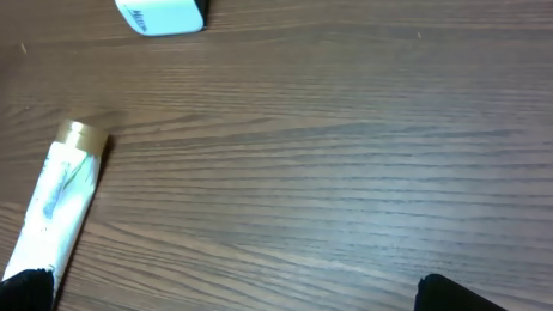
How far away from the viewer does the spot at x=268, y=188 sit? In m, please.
0.351

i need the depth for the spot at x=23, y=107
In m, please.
0.452

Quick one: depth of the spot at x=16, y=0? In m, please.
0.515

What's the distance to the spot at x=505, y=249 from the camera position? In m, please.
0.298

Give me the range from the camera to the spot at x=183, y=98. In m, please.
0.399

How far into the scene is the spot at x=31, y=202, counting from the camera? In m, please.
0.367

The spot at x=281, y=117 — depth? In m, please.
0.368

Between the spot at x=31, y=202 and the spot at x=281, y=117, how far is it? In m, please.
0.265

